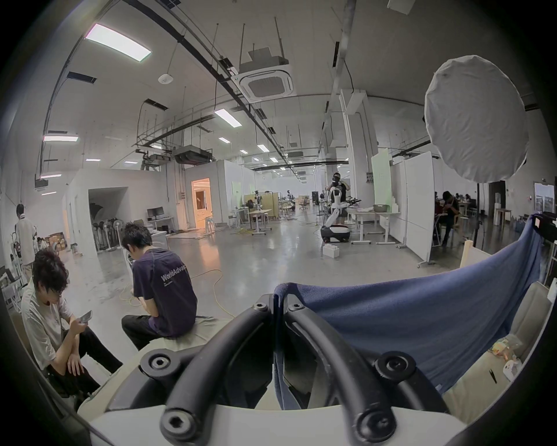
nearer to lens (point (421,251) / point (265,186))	point (421,251)
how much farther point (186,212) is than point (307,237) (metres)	2.36
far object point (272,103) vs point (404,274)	point (272,103)
